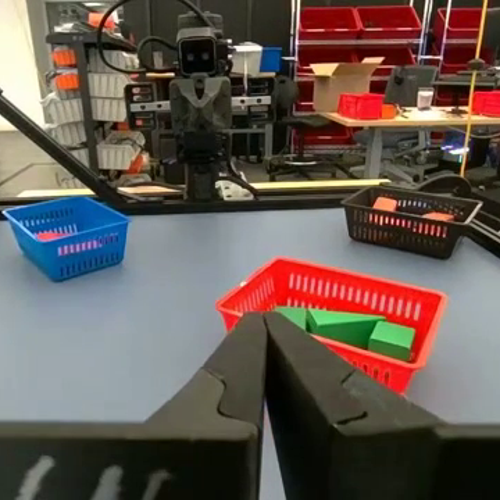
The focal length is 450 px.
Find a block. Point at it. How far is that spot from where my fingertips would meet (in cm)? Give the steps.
Where the fingertips would meet: pixel (260, 329), depth ≈ 10.9 cm
Block: pixel (392, 335), depth ≈ 34.4 cm
Forward = object depth - fingertip depth = 34.4 - 10.9 = 23.5 cm
Right of the fingertips ≈ 12.5 cm
Down from the fingertips ≈ 4.5 cm
Total distance = √(forward² + right² + down²) = √(23.5² + 12.5² + 4.5²) = 27.0 cm
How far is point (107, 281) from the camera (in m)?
0.513
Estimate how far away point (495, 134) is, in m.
3.536
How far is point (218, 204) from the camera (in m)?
0.733
